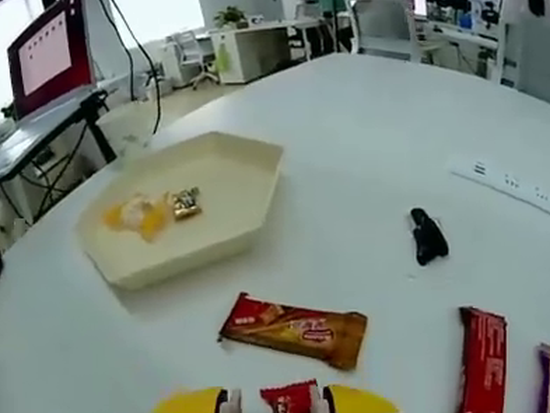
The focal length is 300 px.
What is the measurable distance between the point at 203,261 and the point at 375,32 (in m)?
1.981

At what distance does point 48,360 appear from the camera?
16.4cm

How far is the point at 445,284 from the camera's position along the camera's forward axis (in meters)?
0.177

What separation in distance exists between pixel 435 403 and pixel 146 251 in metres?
0.248

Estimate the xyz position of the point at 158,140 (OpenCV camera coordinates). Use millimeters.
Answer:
(-190, -114, 457)

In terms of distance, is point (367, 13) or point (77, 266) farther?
point (367, 13)

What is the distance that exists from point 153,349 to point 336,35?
13.267ft

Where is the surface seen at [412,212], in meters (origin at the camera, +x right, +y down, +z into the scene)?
(0.114, 0.002, 0.228)

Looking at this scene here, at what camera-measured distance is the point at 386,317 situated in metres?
0.167

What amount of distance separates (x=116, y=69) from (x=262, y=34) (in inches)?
87.67

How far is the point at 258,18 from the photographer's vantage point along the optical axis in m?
4.006

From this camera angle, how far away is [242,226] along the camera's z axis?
9.72 inches

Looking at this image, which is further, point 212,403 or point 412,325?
point 412,325

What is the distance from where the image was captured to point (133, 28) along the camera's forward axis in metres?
3.663

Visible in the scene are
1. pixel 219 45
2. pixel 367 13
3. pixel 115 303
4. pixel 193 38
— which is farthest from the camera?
pixel 193 38

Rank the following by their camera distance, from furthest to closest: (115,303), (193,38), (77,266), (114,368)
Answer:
(193,38) > (77,266) > (115,303) > (114,368)

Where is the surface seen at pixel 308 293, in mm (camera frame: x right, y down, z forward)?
(23, 58, 190)

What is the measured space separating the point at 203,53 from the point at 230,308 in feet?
14.523

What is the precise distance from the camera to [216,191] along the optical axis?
0.965 feet

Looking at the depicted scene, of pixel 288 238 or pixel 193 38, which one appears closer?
pixel 288 238

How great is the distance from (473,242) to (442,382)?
0.407 feet

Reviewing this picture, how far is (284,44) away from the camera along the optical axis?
3941 mm

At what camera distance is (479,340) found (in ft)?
0.423
